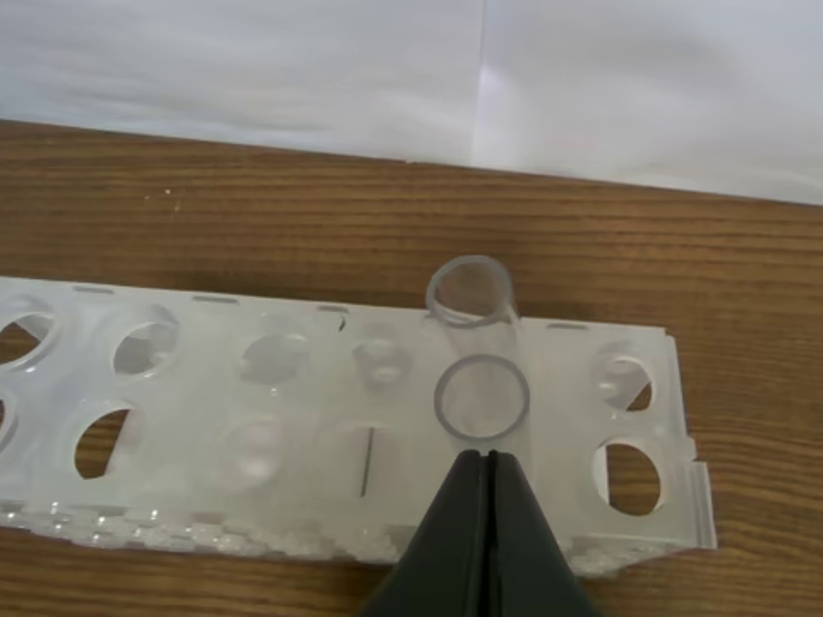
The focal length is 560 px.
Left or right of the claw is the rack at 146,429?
Left
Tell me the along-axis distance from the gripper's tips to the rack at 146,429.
Approx. 2.7cm
